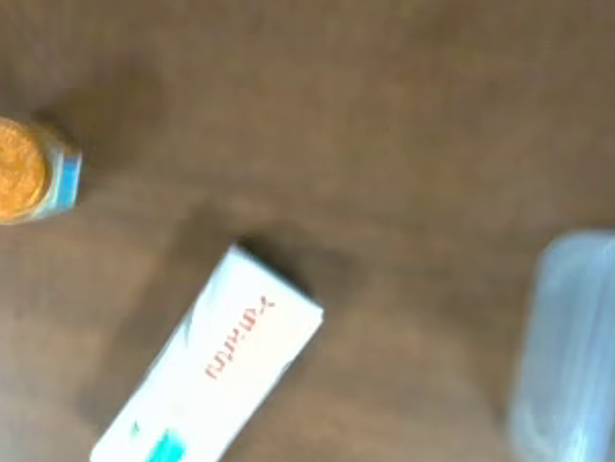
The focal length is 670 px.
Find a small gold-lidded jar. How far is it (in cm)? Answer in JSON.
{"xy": [17, 164], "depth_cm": 26.2}
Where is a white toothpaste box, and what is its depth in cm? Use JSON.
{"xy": [252, 321], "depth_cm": 29.2}
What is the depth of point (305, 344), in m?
0.323
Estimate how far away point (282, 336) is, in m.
0.293
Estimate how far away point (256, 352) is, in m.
0.294
